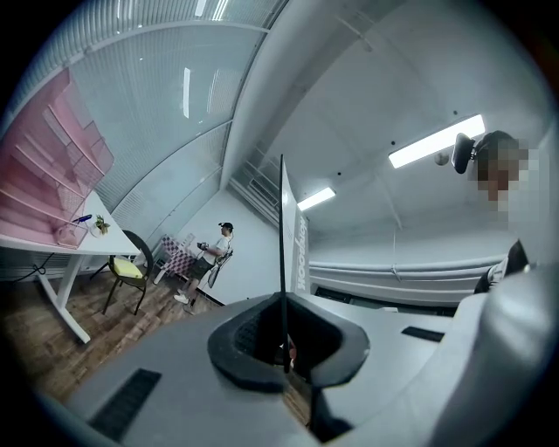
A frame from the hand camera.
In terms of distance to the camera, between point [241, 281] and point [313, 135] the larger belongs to point [241, 281].
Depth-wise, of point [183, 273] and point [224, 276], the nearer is point [183, 273].
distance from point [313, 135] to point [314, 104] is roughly 0.5 metres
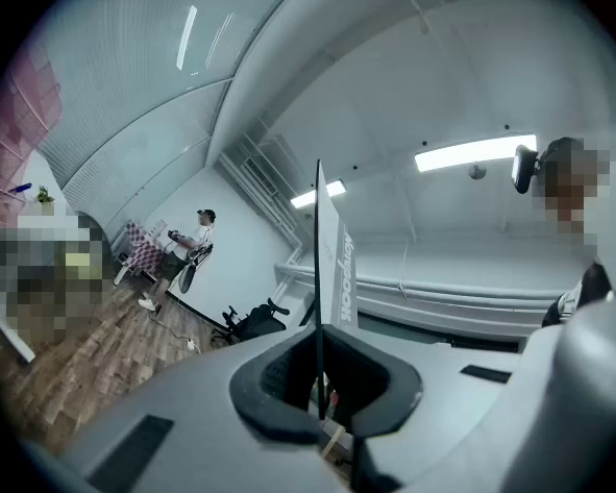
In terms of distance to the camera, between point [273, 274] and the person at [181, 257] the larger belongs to point [273, 274].
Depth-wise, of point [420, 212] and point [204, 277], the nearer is point [420, 212].
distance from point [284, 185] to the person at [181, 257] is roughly 2.6 metres
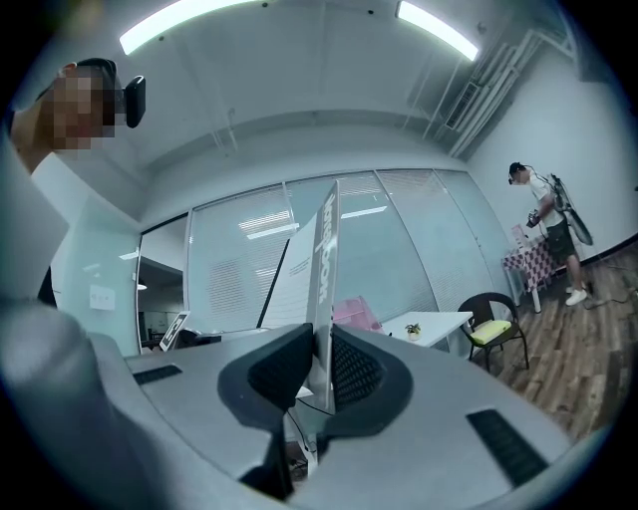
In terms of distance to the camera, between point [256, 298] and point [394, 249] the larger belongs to point [394, 249].
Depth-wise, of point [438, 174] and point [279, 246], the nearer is point [279, 246].
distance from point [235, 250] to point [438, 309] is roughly 2.0 metres
